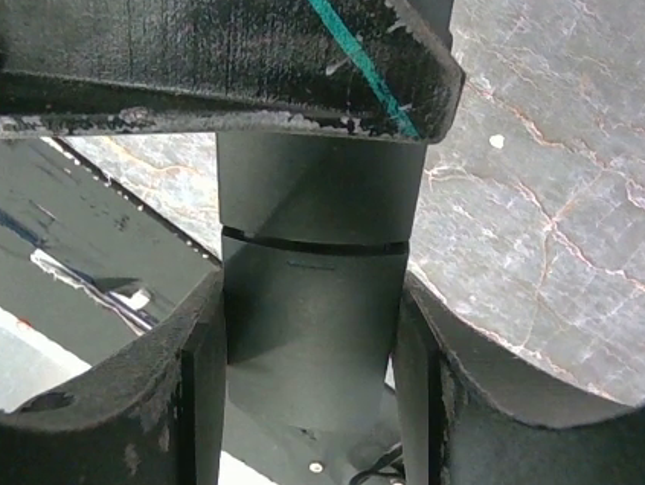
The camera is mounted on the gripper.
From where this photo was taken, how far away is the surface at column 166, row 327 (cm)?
10.6 cm
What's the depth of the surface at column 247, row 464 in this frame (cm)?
41.0 cm
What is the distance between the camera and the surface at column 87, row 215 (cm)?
32.8 cm
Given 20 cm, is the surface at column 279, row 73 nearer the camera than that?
yes
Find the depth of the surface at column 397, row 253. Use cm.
12.2 cm
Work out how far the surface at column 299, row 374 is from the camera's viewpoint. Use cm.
13.4 cm
